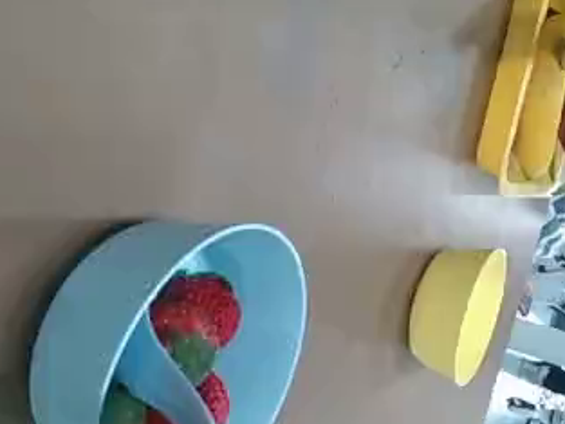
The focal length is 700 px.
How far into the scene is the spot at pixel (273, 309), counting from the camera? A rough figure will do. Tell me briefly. Around 12 in.
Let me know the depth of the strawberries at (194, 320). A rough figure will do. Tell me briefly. 10 in.
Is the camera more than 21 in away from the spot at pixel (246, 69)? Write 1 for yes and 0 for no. 0
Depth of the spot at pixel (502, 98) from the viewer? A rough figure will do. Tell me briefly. Its depth is about 23 in.
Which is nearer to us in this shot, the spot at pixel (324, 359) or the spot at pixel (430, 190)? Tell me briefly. That's the spot at pixel (324, 359).
